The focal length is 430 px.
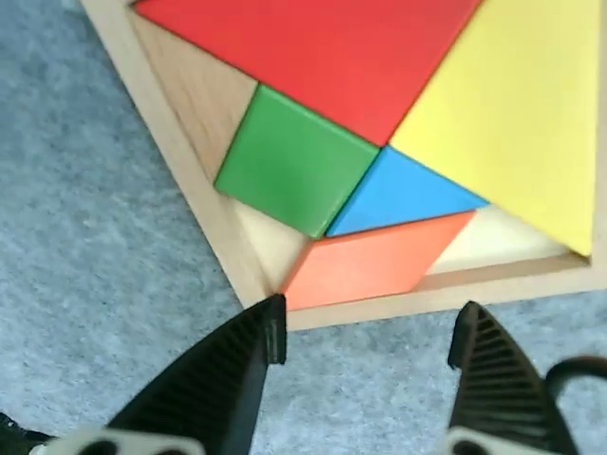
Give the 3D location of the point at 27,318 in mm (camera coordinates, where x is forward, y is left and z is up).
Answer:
(184, 125, -39)

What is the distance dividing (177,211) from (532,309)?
12.6 centimetres

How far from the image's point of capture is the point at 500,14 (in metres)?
0.095

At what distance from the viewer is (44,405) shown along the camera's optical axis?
22.0cm

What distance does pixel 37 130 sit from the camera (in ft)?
0.438

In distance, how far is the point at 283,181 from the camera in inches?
4.89

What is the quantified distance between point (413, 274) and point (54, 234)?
0.128m

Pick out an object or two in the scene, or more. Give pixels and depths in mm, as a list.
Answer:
- green square [293, 171]: 122 mm
- orange parallelogram [365, 266]: 137 mm
- yellow triangle [513, 115]: 108 mm
- tray [179, 160]: 126 mm
- red triangle [323, 46]: 104 mm
- light blue triangle [403, 194]: 122 mm

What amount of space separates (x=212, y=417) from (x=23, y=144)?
0.367ft

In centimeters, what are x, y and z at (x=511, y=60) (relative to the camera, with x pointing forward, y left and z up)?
(10.1, -4.6, 3.9)

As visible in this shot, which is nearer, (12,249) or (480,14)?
(480,14)

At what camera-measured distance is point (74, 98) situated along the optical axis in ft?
0.414

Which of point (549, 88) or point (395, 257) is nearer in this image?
point (549, 88)

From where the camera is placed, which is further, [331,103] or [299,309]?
[299,309]

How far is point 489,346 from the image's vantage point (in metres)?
0.098

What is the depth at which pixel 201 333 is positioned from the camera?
0.176 metres

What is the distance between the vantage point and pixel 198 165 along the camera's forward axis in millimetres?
127

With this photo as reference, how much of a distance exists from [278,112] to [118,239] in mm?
81
